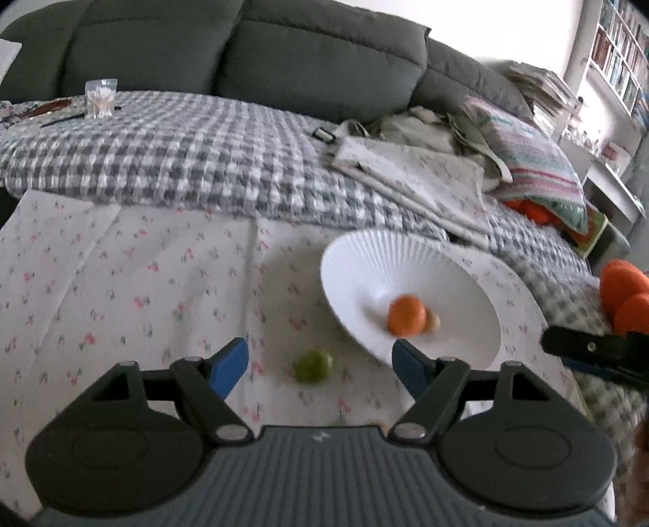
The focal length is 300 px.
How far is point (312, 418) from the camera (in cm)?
21.7
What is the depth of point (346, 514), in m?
0.038
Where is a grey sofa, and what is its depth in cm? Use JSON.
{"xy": [243, 49], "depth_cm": 68.1}
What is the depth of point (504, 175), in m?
0.537
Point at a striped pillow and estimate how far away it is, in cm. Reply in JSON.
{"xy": [531, 162], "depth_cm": 55.7}
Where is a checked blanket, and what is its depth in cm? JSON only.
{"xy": [183, 158], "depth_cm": 36.8}
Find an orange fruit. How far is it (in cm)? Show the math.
Position in the image: (406, 315)
Endpoints: (387, 316), (426, 316)
Apparent span = 426 - 387 = 39 px
True span ≈ 3.9 cm
Distance = focal length × true span / apparent span = 300 × 3.9 / 39 = 30.0 cm
